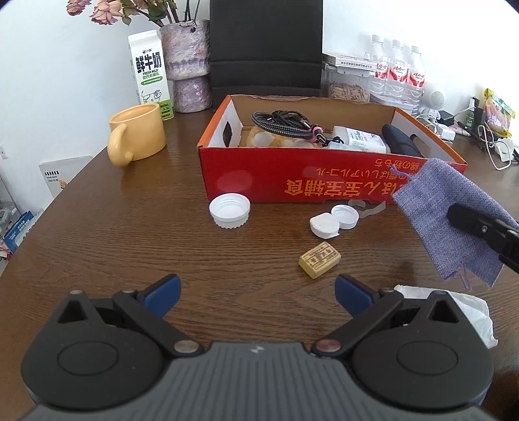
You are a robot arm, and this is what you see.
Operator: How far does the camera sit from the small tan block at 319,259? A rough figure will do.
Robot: 20cm
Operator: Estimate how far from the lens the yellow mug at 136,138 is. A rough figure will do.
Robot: 34cm
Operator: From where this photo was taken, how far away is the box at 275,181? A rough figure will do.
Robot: 25cm
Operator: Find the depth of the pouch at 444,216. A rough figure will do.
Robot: 15cm
